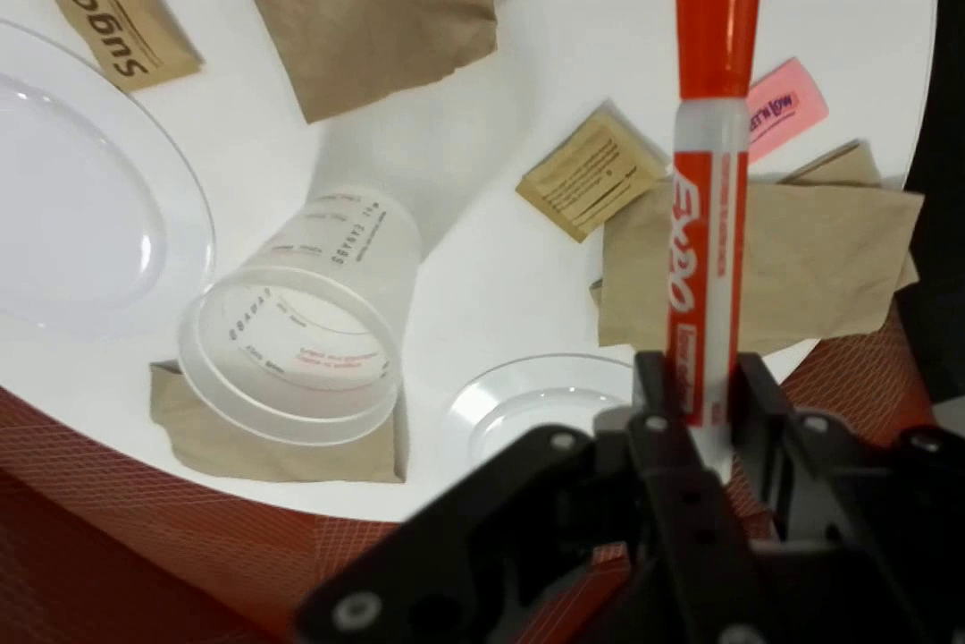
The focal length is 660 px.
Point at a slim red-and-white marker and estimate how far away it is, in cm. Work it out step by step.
Pixel: (692, 356)
Edges: (670, 237), (742, 239)
Span in the image = √((742 - 670)² + (239 - 237)²) = 72 px
Real span ≈ 1.6 cm
Distance from the camera = focal length × real span / span in the image = 660 × 1.6 / 72 = 14.7 cm
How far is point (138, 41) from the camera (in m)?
0.297
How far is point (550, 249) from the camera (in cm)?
36.9
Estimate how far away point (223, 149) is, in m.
0.330
